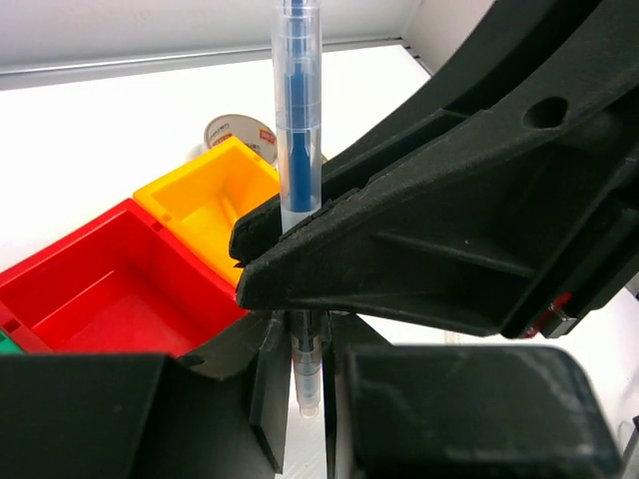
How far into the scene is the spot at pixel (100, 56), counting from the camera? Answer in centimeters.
around 49.6 cm
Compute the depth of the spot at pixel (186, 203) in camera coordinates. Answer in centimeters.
around 37.4 cm
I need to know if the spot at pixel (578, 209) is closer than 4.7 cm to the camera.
no
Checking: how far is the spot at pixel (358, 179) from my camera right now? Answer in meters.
around 0.104 m
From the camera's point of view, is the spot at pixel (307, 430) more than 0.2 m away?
yes
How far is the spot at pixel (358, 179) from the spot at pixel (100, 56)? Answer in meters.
around 0.540 m
